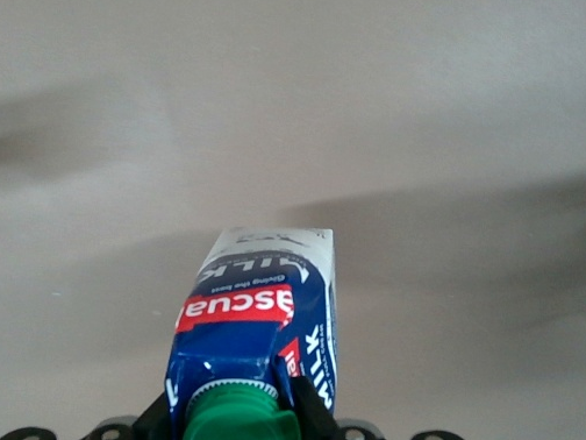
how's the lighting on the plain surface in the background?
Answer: it's fairly dim and uneven, with soft dark shadows on both sides.
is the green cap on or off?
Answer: the cap is on, so it looks closed.
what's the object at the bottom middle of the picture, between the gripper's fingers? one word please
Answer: carton
Could you figure out which of pixel (59, 164) and pixel (257, 382) is farther away?
Answer: That would be pixel (59, 164).
Give me the range from the camera to pixel (207, 156).
Answer: Depth: 406 mm.
From the camera's viewpoint, is pixel (43, 133) closer in than the carton seen at (255, 298)?
Answer: No
